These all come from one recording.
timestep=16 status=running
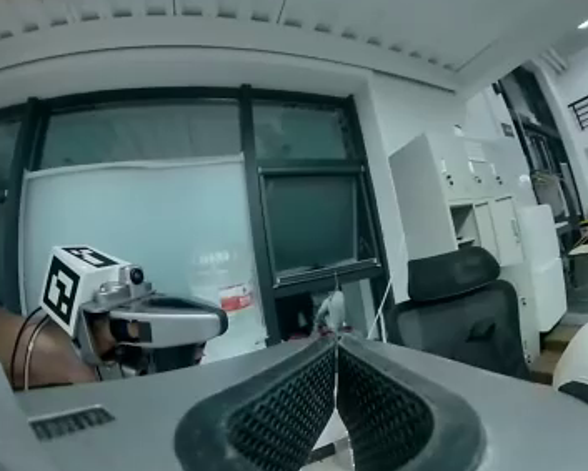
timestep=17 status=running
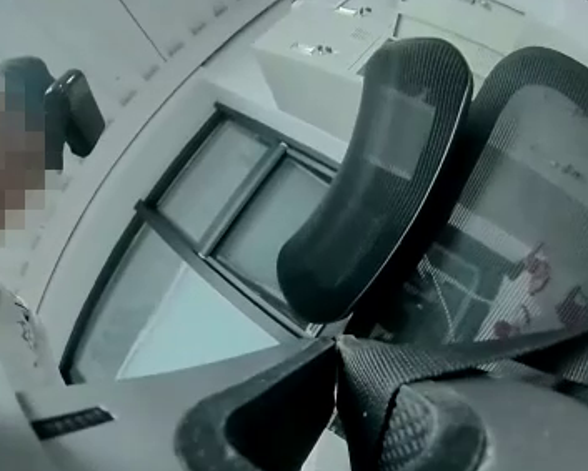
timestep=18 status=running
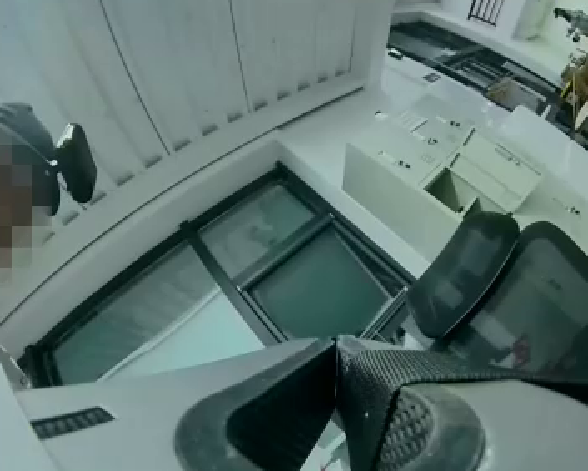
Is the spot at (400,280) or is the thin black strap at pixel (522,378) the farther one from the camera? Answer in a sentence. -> That would be the spot at (400,280).
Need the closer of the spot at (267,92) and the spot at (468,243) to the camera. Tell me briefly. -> Looks like the spot at (468,243).
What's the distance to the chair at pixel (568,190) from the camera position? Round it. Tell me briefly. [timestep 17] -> 0.2 m or so.
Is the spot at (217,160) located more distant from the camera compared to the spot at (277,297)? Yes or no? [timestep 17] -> Yes
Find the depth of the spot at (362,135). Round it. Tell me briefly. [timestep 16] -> Close to 2.0 m.
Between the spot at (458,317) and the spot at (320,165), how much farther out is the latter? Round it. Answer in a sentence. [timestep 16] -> Depth difference is 1.0 m.
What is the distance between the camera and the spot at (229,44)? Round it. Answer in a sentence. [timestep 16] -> I'd estimate 1.5 m.
